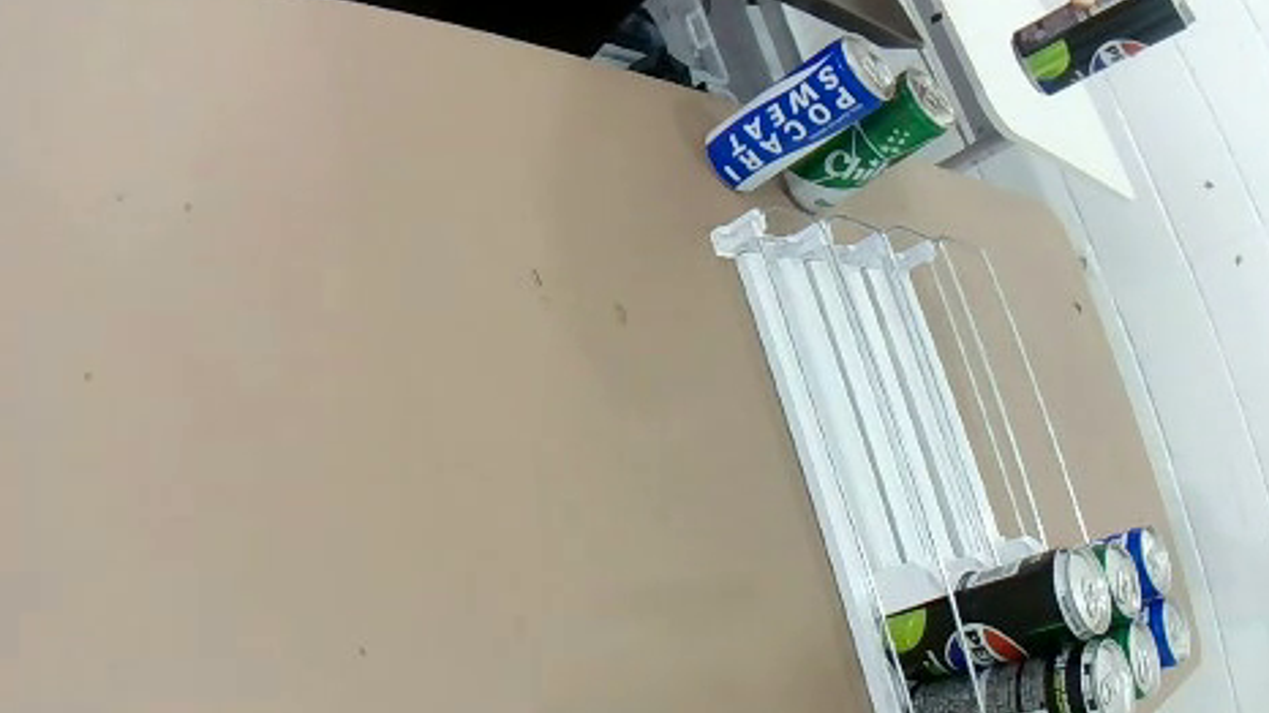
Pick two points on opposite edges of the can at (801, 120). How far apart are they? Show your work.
Real size ≈ 5.0 cm
Opposite edges: (776, 82), (819, 146)
Size in pixels = sqrt((819 - 776)^2 + (146 - 82)^2) = 77 px
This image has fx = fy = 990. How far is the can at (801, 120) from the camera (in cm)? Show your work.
Distance from the camera = focal length * real size / size in pixels = 990 * 5.0 / 77 = 64.3 cm
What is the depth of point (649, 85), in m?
0.647
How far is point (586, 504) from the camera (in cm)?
49.5
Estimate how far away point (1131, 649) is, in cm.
56.1
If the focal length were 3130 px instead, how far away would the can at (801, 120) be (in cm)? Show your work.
Distance from the camera = focal length * real size / size in pixels = 3130 * 5.0 / 77 = 203.2 cm
